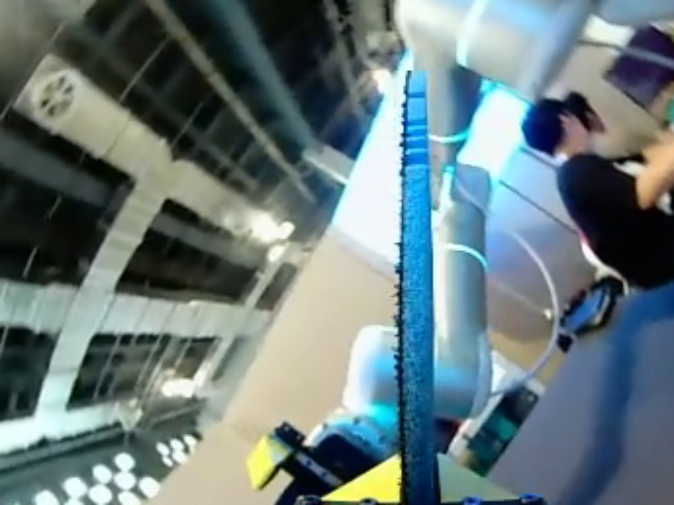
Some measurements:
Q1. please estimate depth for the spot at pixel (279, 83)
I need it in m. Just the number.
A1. 5.60

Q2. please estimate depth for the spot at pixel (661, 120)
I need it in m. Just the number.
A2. 1.89

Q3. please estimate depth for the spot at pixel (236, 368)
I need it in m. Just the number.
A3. 7.28

